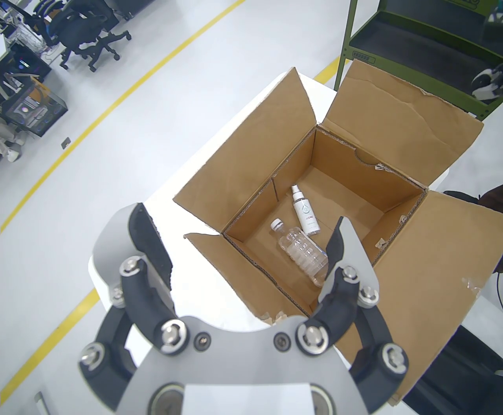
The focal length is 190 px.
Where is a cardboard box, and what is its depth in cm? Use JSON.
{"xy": [386, 137], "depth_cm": 31.9}
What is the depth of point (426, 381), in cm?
52.9
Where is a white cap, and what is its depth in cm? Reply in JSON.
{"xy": [276, 222], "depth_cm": 46.3}
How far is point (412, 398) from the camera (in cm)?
50.4
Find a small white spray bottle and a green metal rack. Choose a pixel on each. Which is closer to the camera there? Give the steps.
Small white spray bottle: at (303, 208), depth ≈ 46.4 cm
Green metal rack: at (430, 43), depth ≈ 75.8 cm
Depths: 46.4 < 75.8
Answer: small white spray bottle
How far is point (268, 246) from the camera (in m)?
0.495
